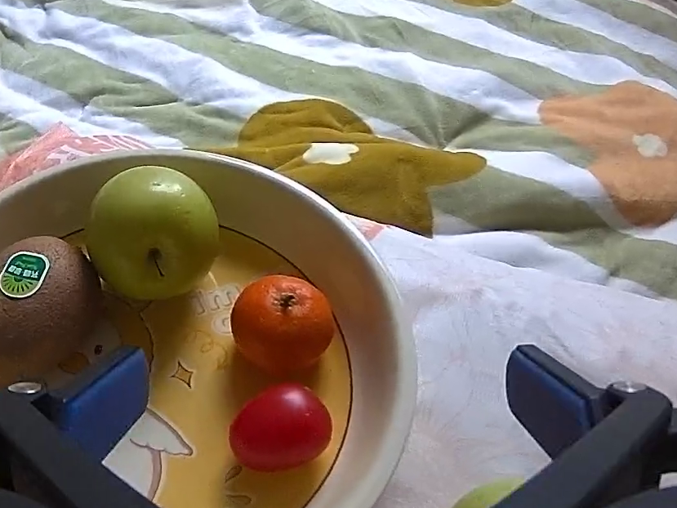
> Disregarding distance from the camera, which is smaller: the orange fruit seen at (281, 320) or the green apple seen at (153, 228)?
The orange fruit.
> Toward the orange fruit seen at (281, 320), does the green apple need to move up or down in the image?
Down.
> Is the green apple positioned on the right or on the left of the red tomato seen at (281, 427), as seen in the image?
Left.
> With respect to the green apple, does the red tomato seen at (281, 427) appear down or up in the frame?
Down.
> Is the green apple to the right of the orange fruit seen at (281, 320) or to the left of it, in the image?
Left.
